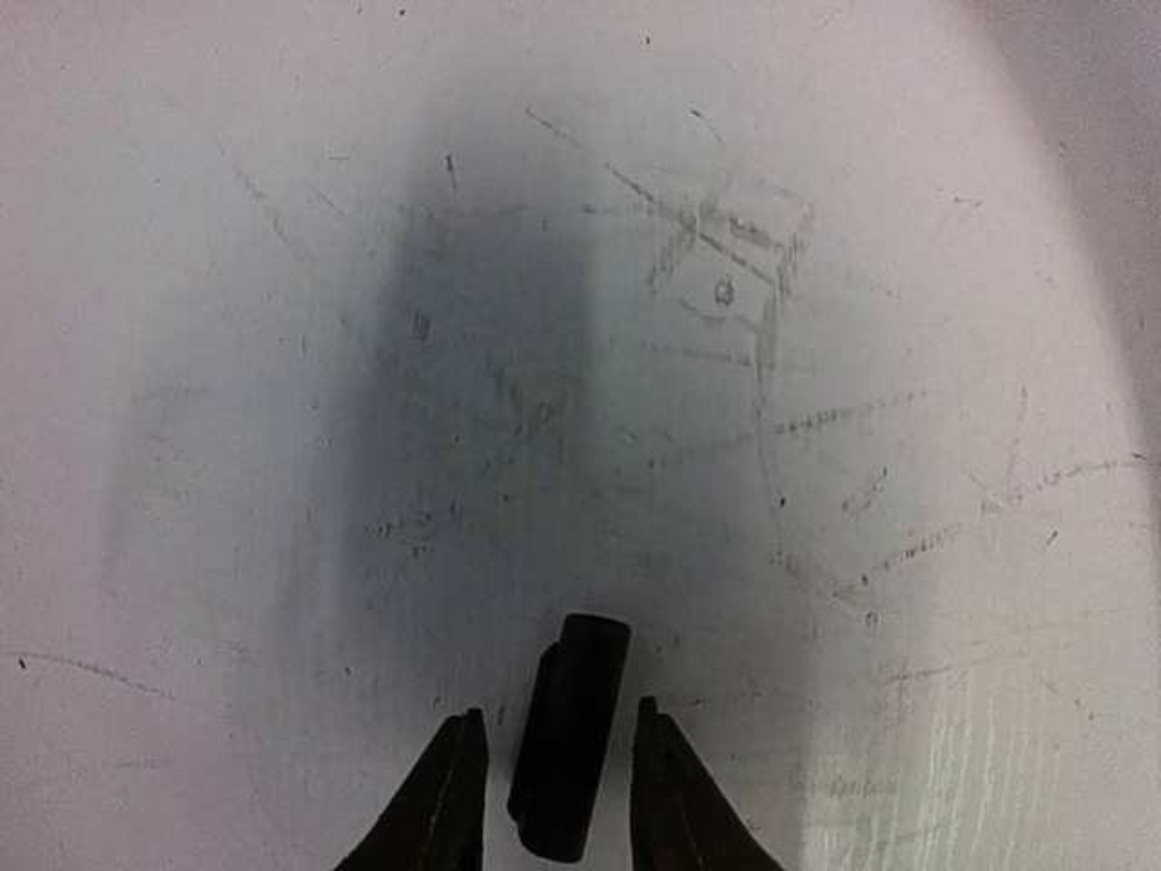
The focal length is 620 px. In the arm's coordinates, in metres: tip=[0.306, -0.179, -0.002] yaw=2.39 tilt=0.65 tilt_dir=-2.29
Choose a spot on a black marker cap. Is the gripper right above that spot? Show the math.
Black marker cap: at (572, 735)
Going straight down, the gripper lands at: (567, 736)
Offset right in the image ≈ 0.000 m
Offset up in the image ≈ 0.000 m
Image right, in the arm's axes = (cos(yaw), sin(yaw)) = (cos(2.39), sin(2.39)) = (-0.731, 0.683)
Image up, in the arm's axes = (-sin(yaw), cos(yaw)) = (-0.683, -0.731)
Move = offset right × image right + offset up × image up = 0.000 × (-0.731, 0.683) + 0.000 × (-0.683, -0.731) = (0.000, 0.000) m
New position = tip + move = (0.306, -0.179) + (0.000, 0.000) = (0.306, -0.179) m
Distance to move = √(0.000² + 0.000²) = 0.000 m
Lined up (within 0.02 m)? 0.000 < 0.02, so yes
